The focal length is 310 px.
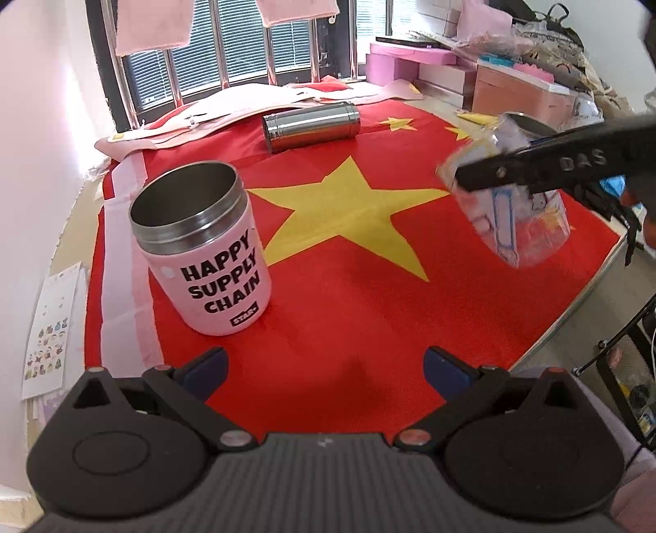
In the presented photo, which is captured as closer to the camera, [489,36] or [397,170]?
[397,170]

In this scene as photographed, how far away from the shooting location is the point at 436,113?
1.928ft

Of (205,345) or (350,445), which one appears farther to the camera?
(205,345)

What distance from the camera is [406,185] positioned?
365mm

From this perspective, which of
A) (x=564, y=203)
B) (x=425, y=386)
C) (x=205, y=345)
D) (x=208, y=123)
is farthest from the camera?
(x=208, y=123)

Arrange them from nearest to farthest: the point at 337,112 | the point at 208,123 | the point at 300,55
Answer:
the point at 337,112 → the point at 208,123 → the point at 300,55

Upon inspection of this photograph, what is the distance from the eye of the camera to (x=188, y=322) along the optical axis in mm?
212

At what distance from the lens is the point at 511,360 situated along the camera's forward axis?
0.651 ft

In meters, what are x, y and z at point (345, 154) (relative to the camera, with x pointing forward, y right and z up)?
(0.430, 0.029, 0.175)

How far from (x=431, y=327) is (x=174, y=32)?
28.84 inches

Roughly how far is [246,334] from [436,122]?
52.9cm

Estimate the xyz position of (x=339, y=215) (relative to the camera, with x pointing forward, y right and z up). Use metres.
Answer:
(0.325, 0.014, 0.062)

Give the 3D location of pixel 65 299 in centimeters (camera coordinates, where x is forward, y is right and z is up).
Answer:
(26.3, -30.8, -3.2)

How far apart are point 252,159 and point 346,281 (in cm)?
28.2

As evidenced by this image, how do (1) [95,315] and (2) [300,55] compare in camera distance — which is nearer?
(1) [95,315]

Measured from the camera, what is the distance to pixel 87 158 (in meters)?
0.528

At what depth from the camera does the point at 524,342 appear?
0.678 feet

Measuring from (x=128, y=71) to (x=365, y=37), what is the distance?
2.375 feet

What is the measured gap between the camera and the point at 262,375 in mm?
206

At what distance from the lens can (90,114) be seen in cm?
56.3

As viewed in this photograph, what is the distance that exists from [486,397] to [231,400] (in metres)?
0.173

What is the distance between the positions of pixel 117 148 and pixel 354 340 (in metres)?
0.584

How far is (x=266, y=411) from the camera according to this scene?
0.617 ft
